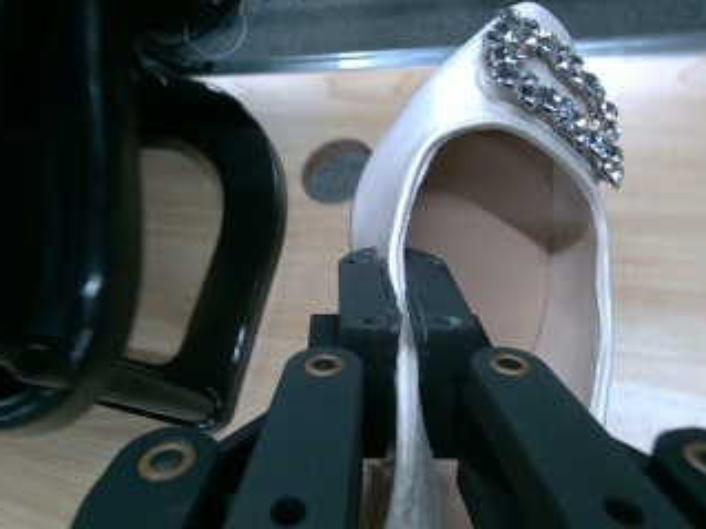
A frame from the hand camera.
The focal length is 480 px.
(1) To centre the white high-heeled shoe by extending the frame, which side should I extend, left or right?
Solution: right
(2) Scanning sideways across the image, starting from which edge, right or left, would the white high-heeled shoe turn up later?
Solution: left
